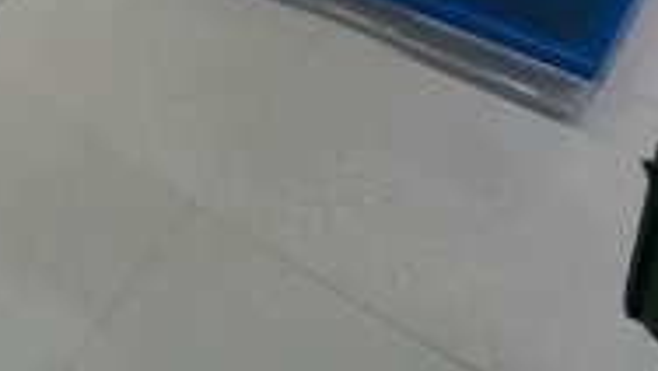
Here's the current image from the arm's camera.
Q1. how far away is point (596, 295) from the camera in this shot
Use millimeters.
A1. Point (596, 295) sits about 200 millimeters away.

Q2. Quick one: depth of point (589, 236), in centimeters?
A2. Roughly 20.7 centimeters.

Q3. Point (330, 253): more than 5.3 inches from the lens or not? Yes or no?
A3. yes

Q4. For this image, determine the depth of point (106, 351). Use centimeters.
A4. Estimated at 18.6 centimeters.

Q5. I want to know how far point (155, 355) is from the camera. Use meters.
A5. Point (155, 355) sits about 0.186 meters away.

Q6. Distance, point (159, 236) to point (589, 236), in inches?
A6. Looks like 4.3 inches.

